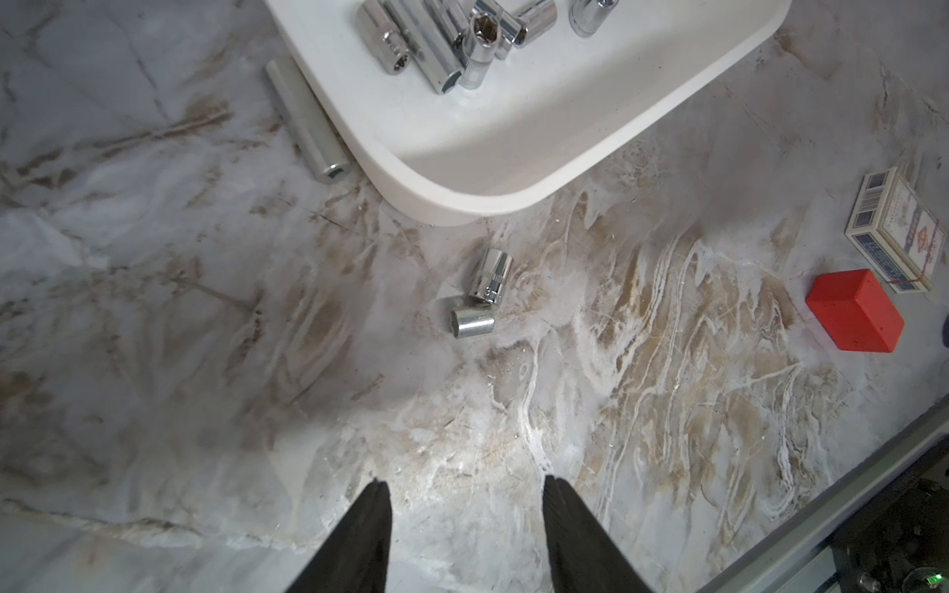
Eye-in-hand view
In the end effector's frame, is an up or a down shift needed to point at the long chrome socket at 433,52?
up
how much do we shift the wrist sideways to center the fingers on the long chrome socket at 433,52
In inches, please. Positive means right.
-0.7
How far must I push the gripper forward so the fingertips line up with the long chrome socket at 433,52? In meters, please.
0.137
